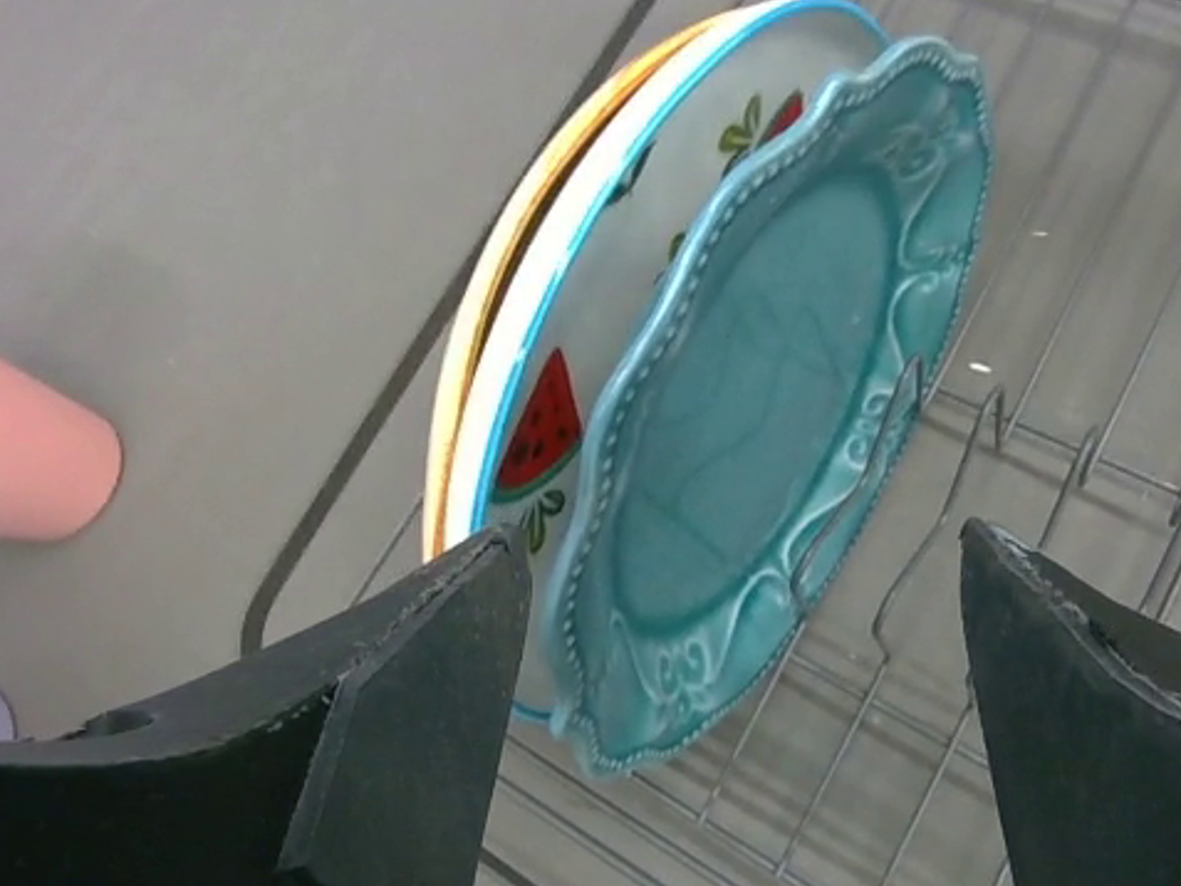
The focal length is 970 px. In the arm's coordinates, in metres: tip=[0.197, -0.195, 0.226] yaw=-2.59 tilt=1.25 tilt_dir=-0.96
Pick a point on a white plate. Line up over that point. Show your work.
White plate: at (746, 77)
Where the gripper would land: (858, 688)
Error right in the image ≈ -0.001 m
Error up in the image ≈ 0.107 m
Image right, in the arm's axes = (cos(yaw), sin(yaw)) = (cos(-2.59), sin(-2.59)) = (-0.852, -0.524)
Image up, in the arm's axes = (-sin(yaw), cos(yaw)) = (0.524, -0.852)
Move = error right × image right + error up × image up = -0.001 × (-0.852, -0.524) + 0.107 × (0.524, -0.852) = (0.057, -0.091) m
Target = tip + move = (0.197, -0.195) + (0.057, -0.091) = (0.254, -0.286) m
Distance to move = √(0.057² + (-0.091)²) = 0.107 m
Already lined up (within 0.02 m)? 0.107 ≥ 0.02, so no
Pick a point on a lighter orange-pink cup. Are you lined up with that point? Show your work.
Lighter orange-pink cup: at (23, 461)
Where the gripper would land: (858, 688)
Error right in the image ≈ -0.316 m
Error up in the image ≈ 0.088 m
Image right, in the arm's axes = (cos(yaw), sin(yaw)) = (cos(-2.59), sin(-2.59)) = (-0.852, -0.524)
Image up, in the arm's axes = (-sin(yaw), cos(yaw)) = (0.524, -0.852)
Move = error right × image right + error up × image up = -0.316 × (-0.852, -0.524) + 0.088 × (0.524, -0.852) = (0.315, 0.091) m
Target = tip + move = (0.197, -0.195) + (0.315, 0.091) = (0.512, -0.104) m
Distance to move = √(0.315² + 0.091²) = 0.328 m
Lined up (within 0.02 m)? 0.328 ≥ 0.02, so no
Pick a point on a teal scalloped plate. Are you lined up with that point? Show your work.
Teal scalloped plate: at (734, 436)
Where the gripper would land: (858, 688)
Error right in the image ≈ -0.024 m
Error up in the image ≈ 0.060 m
Image right, in the arm's axes = (cos(yaw), sin(yaw)) = (cos(-2.59), sin(-2.59)) = (-0.852, -0.524)
Image up, in the arm's axes = (-sin(yaw), cos(yaw)) = (0.524, -0.852)
Move = error right × image right + error up × image up = -0.024 × (-0.852, -0.524) + 0.060 × (0.524, -0.852) = (0.052, -0.039) m
Target = tip + move = (0.197, -0.195) + (0.052, -0.039) = (0.249, -0.234) m
Distance to move = √(0.052² + (-0.039)²) = 0.065 m
Lined up (within 0.02 m)? 0.065 ≥ 0.02, so no
